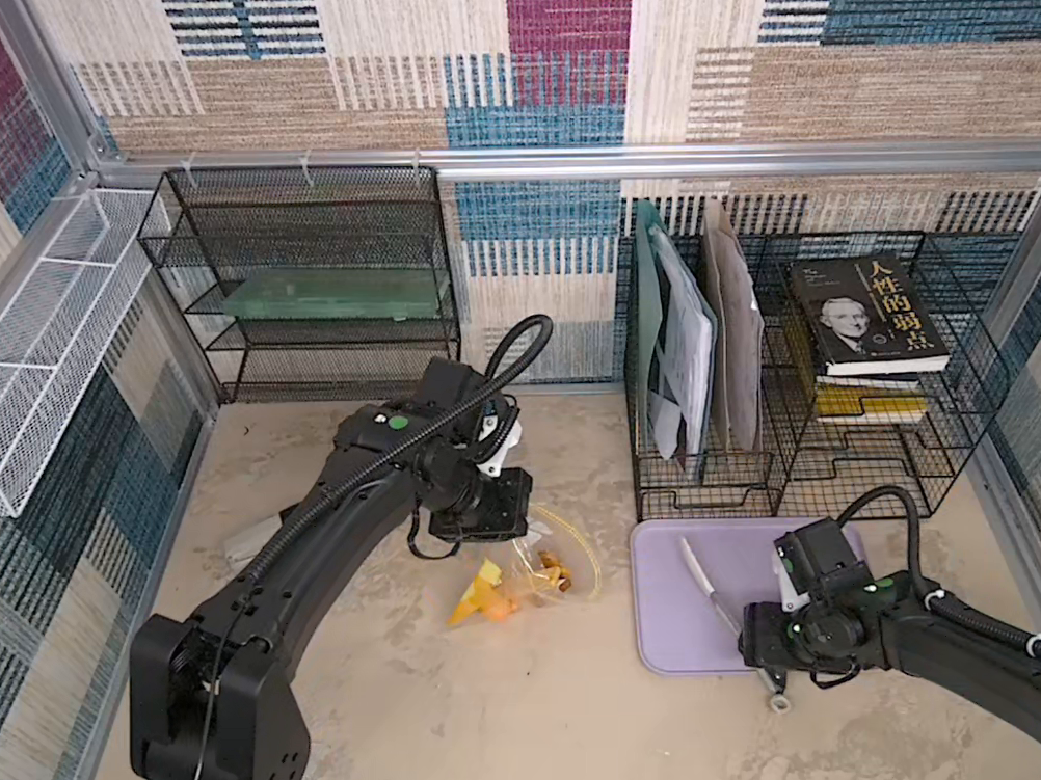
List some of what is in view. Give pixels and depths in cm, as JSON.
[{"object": "brown envelope folder", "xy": [735, 261], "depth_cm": 94.2}, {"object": "white paper sheets", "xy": [693, 344], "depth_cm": 90.3}, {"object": "black wire shelf rack", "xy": [290, 275], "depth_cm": 108.4}, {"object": "black portrait book", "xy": [861, 317], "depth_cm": 99.6}, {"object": "yellow book", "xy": [858, 399], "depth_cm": 92.2}, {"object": "green folder", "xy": [647, 240], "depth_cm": 100.7}]
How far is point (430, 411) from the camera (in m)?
0.679
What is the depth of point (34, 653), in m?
0.848
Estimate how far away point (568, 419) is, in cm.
119.4
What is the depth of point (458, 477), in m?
0.703
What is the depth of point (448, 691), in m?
0.928
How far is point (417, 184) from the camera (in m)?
0.955
